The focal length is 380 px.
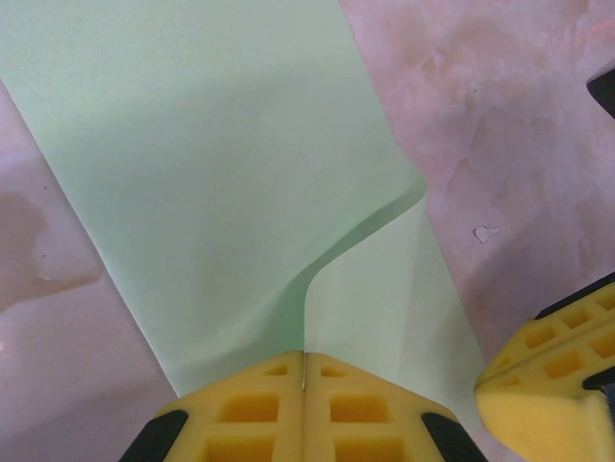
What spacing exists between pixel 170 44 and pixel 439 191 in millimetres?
101

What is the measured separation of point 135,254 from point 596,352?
122mm

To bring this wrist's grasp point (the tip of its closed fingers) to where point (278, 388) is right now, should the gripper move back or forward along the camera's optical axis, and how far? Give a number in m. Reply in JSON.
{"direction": "back", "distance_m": 0.021}

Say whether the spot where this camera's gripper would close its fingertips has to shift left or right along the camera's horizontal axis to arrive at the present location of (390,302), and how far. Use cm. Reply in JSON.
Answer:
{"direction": "right", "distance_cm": 2.9}

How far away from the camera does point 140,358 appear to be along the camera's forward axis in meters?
0.087

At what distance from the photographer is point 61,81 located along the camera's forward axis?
84 millimetres

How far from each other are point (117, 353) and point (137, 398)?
0.012 metres

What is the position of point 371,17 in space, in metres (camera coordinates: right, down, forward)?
(0.025, -0.076, 0.131)

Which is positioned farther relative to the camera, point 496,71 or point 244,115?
point 496,71

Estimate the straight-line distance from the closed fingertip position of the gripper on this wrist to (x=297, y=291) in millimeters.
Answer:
23

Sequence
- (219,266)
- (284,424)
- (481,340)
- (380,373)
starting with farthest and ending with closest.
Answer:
(481,340) → (380,373) → (219,266) → (284,424)

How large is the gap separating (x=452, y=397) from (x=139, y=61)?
144 mm

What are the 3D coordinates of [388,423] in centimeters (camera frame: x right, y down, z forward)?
(1.5, 3.3, 6.5)

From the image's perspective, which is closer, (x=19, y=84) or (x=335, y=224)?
(x=19, y=84)

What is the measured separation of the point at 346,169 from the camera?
0.120 meters

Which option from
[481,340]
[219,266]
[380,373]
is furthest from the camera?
[481,340]

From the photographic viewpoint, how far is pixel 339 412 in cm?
7.2

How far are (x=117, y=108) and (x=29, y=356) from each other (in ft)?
0.190

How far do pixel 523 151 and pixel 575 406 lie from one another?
0.383 feet

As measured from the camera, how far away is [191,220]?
0.096 metres

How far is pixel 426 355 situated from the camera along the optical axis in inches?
5.14

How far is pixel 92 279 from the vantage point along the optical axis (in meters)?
0.084

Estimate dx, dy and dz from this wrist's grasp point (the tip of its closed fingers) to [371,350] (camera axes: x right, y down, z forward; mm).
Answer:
(22, 3, 26)

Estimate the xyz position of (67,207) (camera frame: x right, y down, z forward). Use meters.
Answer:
(-0.052, -0.006, 0.083)

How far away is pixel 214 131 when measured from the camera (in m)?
0.101

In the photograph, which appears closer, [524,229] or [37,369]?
[37,369]

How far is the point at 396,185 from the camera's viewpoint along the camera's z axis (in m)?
0.130
